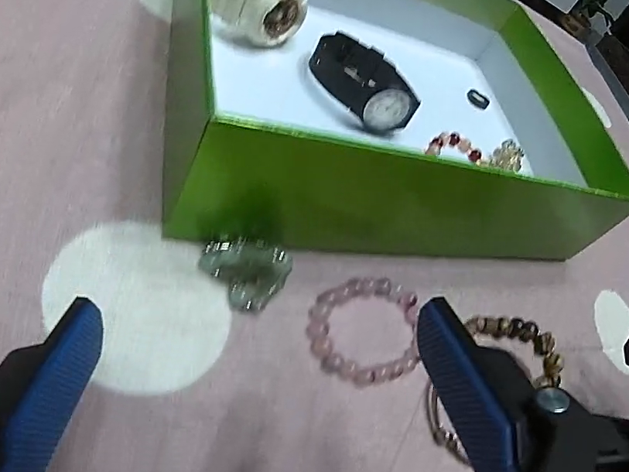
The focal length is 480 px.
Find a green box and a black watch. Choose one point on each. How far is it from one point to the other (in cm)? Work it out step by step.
Green box: pixel (298, 185), depth ~ 16.6 cm
Black watch: pixel (380, 104), depth ~ 25.9 cm
Offset across the image ~ 6.9 cm
Depth offset = 25.9 - 16.6 = 9.3 cm
Distance = sqrt(offset across the image**2 + depth offset**2) = sqrt(6.9**2 + 9.3**2) = 11.6 cm
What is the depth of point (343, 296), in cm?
20.0
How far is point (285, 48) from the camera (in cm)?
29.5
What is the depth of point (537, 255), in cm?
25.7
